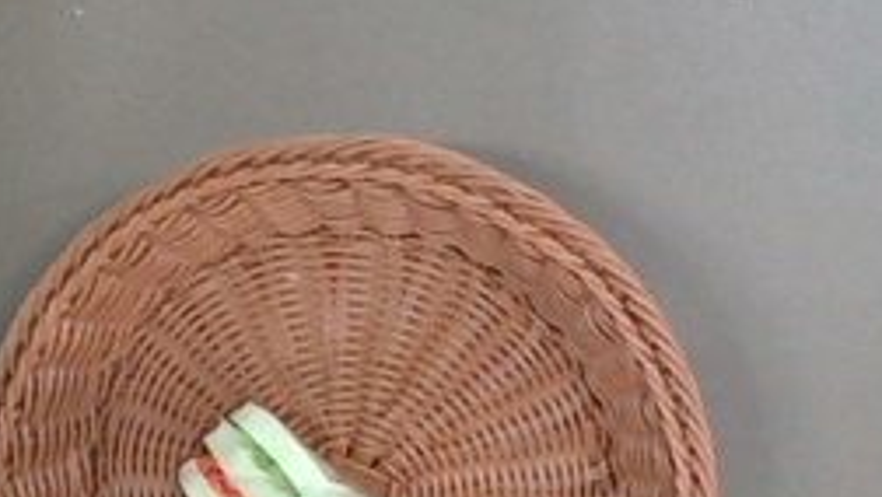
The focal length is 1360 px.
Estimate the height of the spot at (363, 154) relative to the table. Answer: approx. 5.5 cm
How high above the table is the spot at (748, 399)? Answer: approx. 0.0 cm
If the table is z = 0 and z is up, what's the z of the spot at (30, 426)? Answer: approx. 4.3 cm
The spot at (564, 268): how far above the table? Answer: approx. 5.8 cm
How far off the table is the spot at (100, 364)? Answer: approx. 2.0 cm
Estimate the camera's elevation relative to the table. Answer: approx. 56.2 cm
